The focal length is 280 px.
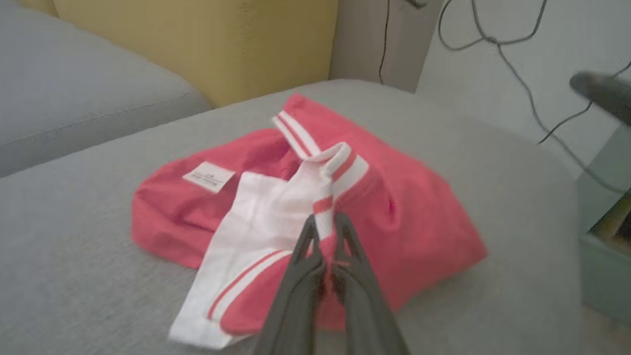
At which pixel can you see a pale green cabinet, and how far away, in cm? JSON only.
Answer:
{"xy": [629, 265], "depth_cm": 53.2}

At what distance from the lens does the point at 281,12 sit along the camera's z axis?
1.825 feet

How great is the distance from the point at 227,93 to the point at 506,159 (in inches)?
21.27

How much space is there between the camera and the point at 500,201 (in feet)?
0.982

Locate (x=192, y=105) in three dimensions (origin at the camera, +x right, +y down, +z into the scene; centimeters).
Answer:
(-24.7, -14.5, 57.1)

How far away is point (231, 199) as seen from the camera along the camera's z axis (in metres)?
0.198

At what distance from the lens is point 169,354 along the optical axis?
0.138 m

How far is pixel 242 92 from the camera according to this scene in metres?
0.601

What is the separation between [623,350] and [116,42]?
153.0 centimetres

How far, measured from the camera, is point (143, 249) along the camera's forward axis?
0.188 metres

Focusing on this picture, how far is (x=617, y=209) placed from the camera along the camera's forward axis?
517 millimetres

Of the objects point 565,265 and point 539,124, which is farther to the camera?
point 539,124

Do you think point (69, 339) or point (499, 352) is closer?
point (69, 339)

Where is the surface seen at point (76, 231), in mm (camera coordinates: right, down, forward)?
(-173, 39, 196)

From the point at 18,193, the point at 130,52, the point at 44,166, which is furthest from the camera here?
the point at 130,52

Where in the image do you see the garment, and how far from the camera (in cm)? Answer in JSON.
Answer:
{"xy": [416, 220], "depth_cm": 14.2}

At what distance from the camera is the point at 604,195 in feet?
1.707

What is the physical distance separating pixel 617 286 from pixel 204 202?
886 mm

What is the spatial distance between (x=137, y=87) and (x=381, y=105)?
1.442ft
